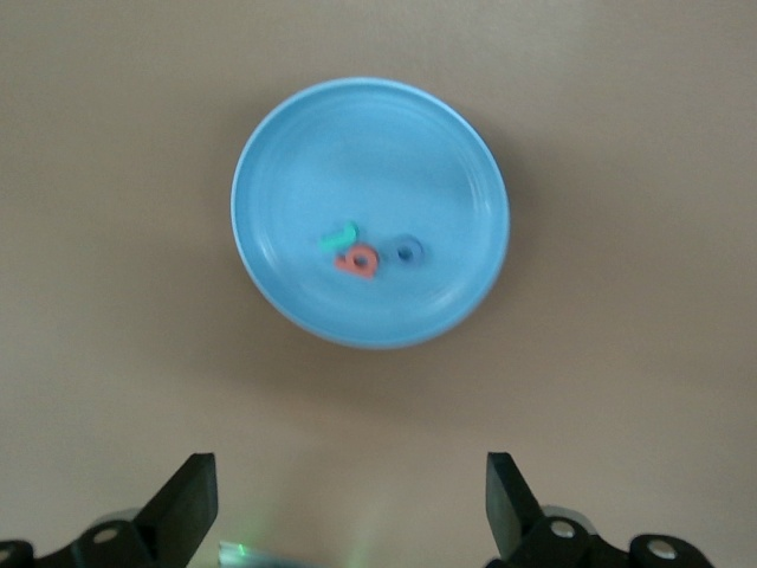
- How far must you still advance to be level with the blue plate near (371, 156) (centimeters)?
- roughly 16.9 centimeters
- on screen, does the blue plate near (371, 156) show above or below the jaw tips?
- above
